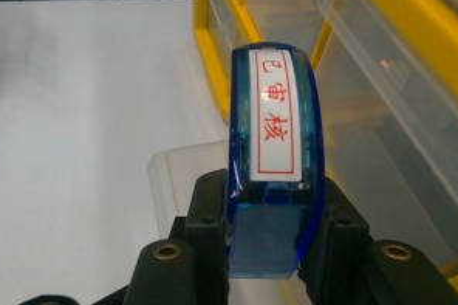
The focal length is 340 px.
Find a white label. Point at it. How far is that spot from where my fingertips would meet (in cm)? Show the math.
Where the fingertips would meet: at (255, 200), depth ≈ 11.2 cm
White label: at (276, 154), depth ≈ 7.6 cm
Ahead = object depth − fingertip depth = 7.6 − 11.2 = -3.6 cm
Right of the fingertips ≈ 0.2 cm
Down from the fingertips ≈ -1.3 cm
Straight-line distance = √(ahead² + right² + down²) = √((-3.6)² + 0.2² + (-1.3)²) = 3.8 cm
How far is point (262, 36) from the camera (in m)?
0.249
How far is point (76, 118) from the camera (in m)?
0.341
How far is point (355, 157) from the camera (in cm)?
16.2
